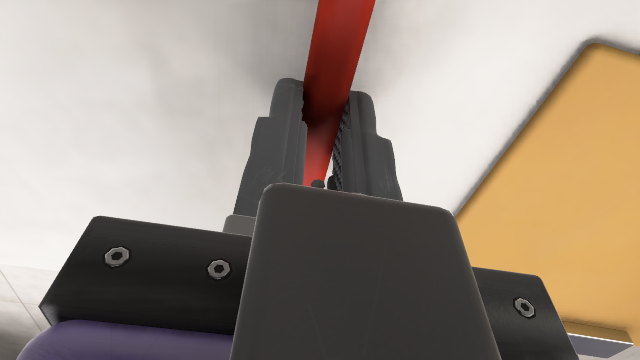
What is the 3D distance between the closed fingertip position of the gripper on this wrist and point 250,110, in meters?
0.042

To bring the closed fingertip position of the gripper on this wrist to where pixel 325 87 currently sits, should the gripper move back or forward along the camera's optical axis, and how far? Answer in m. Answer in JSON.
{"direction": "back", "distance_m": 0.021}

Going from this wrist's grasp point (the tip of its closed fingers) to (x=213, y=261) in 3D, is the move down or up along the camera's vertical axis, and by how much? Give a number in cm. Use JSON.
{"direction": "down", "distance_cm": 4.3}

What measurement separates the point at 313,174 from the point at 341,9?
70mm

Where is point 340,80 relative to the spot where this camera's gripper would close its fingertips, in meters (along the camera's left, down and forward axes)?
(-0.008, -0.008, -0.022)

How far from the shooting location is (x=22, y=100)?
18.0cm

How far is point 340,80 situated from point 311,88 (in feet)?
0.036

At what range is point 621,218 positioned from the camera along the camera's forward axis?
21.6 centimetres

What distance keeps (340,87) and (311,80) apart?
11 millimetres

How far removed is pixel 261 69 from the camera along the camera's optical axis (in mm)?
166

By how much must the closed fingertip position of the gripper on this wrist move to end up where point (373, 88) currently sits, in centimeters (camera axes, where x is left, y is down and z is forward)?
(-2.5, -1.5, 1.6)

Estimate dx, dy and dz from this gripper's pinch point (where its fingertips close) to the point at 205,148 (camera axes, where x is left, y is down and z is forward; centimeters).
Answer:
(6.0, 1.1, 4.2)

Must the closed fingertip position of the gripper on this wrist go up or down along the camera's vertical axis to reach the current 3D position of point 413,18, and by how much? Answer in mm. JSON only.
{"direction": "up", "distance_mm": 37}

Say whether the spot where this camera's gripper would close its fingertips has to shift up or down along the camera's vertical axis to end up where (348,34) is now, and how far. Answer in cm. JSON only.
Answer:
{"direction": "up", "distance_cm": 2.0}

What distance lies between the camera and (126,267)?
65 mm

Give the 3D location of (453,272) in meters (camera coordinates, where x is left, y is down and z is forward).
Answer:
(-0.018, 0.013, 0.050)

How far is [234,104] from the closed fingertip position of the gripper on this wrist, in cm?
4.8

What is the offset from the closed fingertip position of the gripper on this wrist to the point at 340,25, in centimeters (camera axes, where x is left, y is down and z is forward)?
(-0.7, -2.2, -3.6)

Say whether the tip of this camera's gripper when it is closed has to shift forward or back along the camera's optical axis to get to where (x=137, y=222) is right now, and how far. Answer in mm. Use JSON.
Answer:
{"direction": "back", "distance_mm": 84}

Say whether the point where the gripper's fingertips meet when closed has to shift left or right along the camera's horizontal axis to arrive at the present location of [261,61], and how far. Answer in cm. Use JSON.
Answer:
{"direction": "left", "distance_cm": 2.5}
